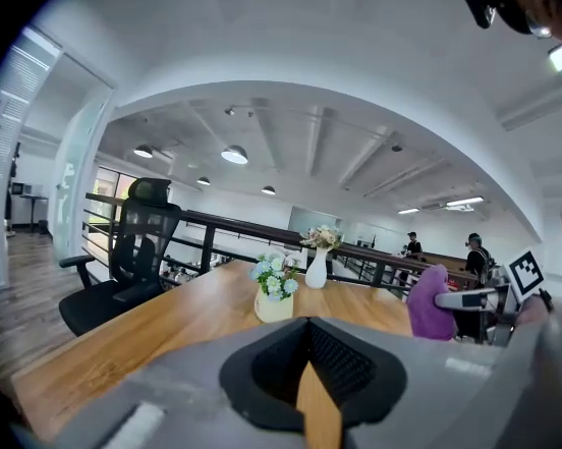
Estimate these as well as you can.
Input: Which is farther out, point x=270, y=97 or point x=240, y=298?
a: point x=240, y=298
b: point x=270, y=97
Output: b
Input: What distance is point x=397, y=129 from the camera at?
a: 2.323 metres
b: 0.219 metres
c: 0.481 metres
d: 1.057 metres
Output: d
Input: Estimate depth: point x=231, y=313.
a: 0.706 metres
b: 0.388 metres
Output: b
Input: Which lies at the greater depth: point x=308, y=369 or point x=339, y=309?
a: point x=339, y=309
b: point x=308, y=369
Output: a
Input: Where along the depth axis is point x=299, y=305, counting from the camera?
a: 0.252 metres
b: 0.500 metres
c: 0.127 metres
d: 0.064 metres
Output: b
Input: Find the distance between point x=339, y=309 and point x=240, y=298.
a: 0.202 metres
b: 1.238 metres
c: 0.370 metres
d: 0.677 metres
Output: c
